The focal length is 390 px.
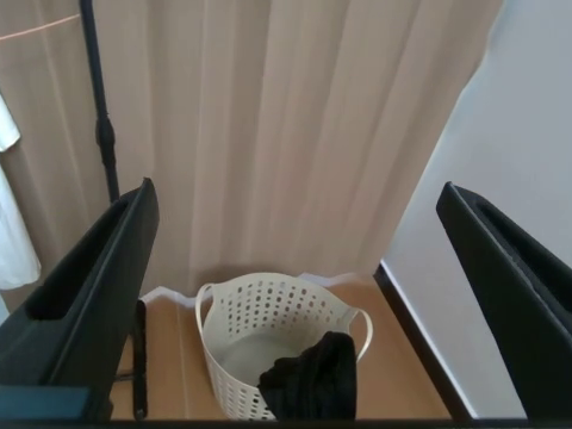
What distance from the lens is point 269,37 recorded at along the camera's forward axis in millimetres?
873

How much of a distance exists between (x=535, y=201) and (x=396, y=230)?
0.592 m

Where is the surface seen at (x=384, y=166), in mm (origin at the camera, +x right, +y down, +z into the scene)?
(322, -158, 1272)

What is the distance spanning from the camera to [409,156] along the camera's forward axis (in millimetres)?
1269

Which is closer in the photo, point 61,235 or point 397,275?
point 61,235

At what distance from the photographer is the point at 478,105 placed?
3.644ft

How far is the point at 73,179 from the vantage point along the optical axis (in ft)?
3.434

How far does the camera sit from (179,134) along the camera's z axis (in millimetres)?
998

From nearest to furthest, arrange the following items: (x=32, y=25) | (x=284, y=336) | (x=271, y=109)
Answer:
(x=32, y=25) → (x=271, y=109) → (x=284, y=336)

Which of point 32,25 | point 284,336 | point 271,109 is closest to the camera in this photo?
point 32,25

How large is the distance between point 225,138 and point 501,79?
2.468 feet

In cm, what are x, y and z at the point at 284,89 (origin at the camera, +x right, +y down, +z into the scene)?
(-0.4, -31.6, 97.5)

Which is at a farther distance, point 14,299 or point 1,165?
point 14,299

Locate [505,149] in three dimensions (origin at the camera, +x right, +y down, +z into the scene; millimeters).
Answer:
(586, -173, 1039)

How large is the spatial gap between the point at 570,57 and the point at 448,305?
77.8 centimetres

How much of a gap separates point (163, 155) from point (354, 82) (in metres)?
0.553

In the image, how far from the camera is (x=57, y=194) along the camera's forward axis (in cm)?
102.0

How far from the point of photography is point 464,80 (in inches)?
43.70

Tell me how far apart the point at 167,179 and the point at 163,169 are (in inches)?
1.28

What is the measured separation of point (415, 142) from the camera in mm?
1233

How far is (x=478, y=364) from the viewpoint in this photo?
118.1 centimetres

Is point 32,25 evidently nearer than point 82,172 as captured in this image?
Yes

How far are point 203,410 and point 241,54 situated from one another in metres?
1.024
